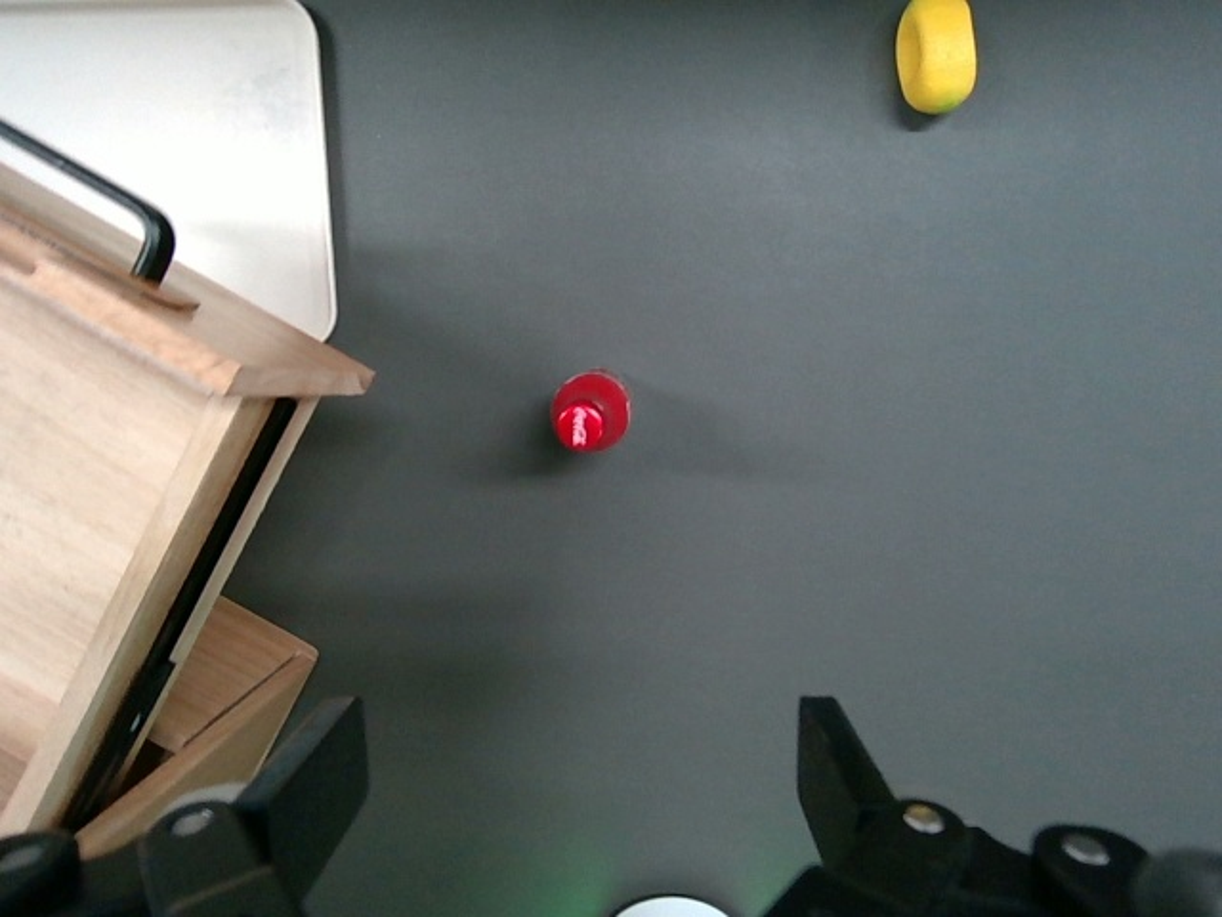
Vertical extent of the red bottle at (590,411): 20.6cm
